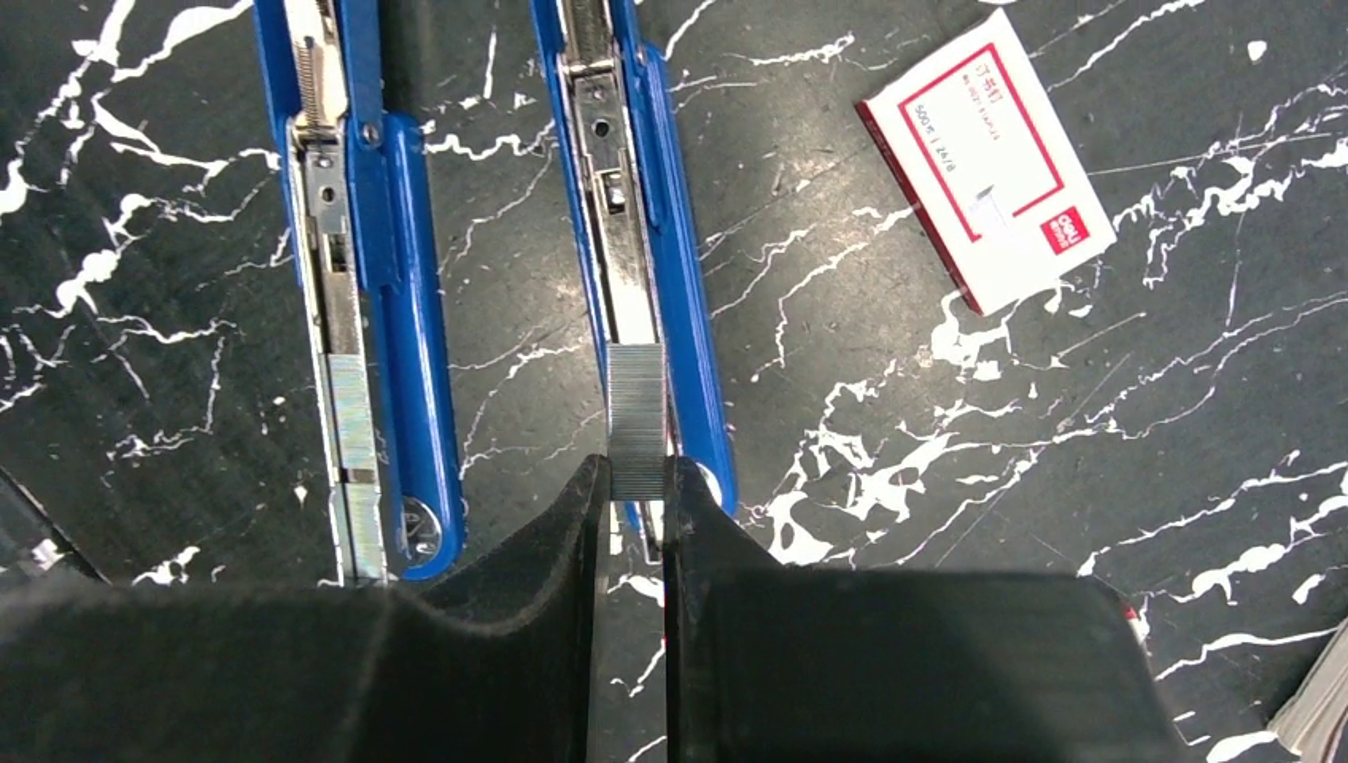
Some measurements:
Operator: Compute the real length of the pink-red label. Reply in plain English.
Robot: The length of the pink-red label is about 0.069 meters.
Operator: What's the distance from my viewpoint to the pink-red label? Reply in plain English.
Robot: In camera coordinates, the pink-red label has a depth of 0.179 meters.
